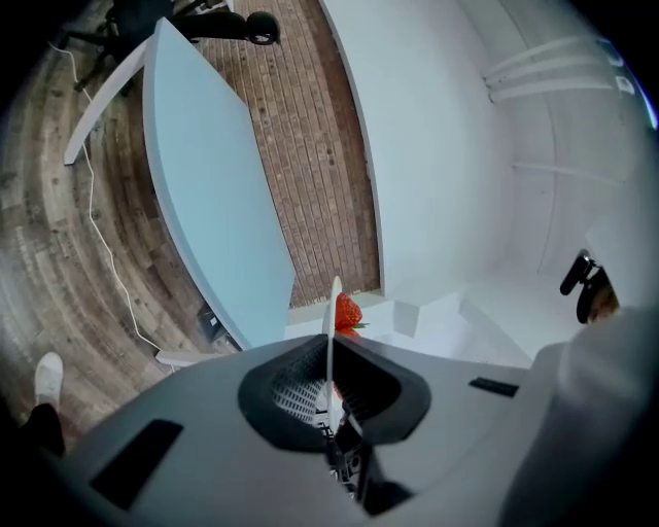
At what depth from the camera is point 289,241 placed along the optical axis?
1.109 metres

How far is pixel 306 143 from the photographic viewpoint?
2.800 feet

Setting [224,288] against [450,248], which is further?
[450,248]

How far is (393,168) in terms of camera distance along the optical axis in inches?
33.61

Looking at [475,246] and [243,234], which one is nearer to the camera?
[243,234]

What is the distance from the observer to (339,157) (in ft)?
2.998

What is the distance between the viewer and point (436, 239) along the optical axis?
1.093 m

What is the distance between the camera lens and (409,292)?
4.065 ft

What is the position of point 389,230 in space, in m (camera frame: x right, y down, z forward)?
(0.412, -0.219, 1.022)

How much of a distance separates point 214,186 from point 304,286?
1015 mm

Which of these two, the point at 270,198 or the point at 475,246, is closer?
the point at 270,198

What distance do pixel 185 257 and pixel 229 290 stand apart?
5.62 inches

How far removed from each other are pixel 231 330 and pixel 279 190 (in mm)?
885

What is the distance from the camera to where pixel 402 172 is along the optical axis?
86.7cm

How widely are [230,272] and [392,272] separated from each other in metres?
1.094

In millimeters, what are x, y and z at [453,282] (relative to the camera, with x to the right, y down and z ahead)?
(1134, 192, 1205)

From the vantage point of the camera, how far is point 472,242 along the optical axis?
1.146 m

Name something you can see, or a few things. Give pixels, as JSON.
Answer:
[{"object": "strawberry", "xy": [349, 312]}, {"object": "plate", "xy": [332, 330]}]
